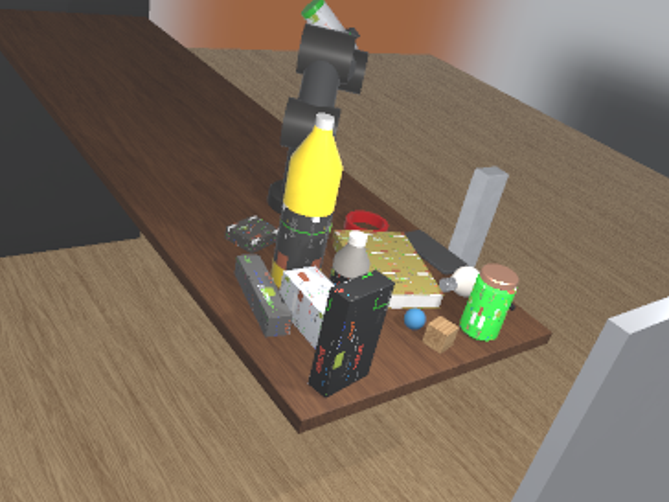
I want to know how far the jar at (489, 302) is from the phone at (434, 252). Measure in cm. Round it.
30 centimeters
Can you tell if the box at (350, 331) is closer to the camera than the phone at (434, 252)?
Yes
From where the camera stands, is pixel (335, 436) or pixel (493, 282) closer?
Pixel (493, 282)
What's nearer the camera in this picture, pixel (238, 184) or pixel (315, 221)?
Pixel (315, 221)
dist pixel (19, 46) to the box at (350, 331) in cm? Round it.
158 centimeters
What's the spatial distance between pixel (315, 221) and pixel (238, 184) in cm? Round it.
45 centimeters
